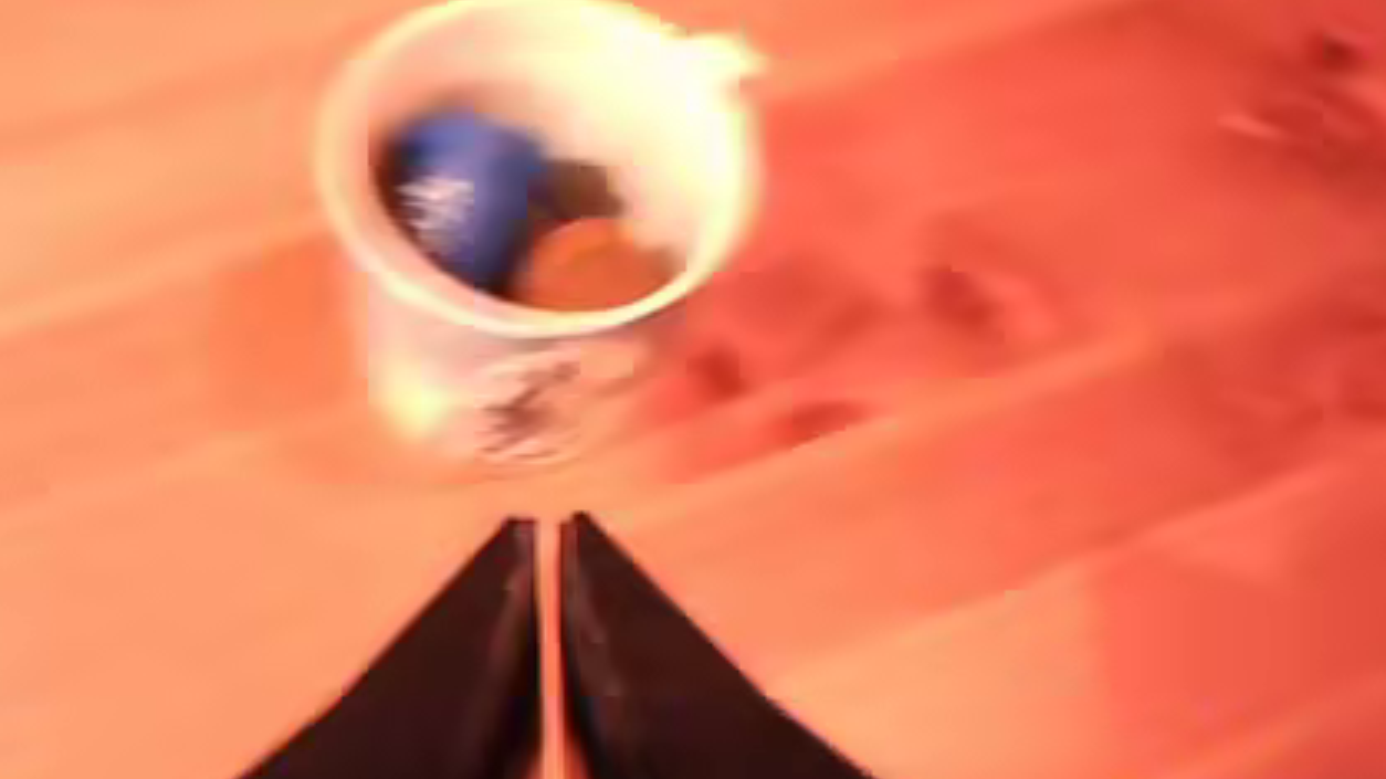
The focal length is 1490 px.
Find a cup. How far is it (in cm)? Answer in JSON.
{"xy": [479, 376], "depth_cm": 29.8}
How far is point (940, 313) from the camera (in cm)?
37.7
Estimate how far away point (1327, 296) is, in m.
0.39
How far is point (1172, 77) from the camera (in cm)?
42.3
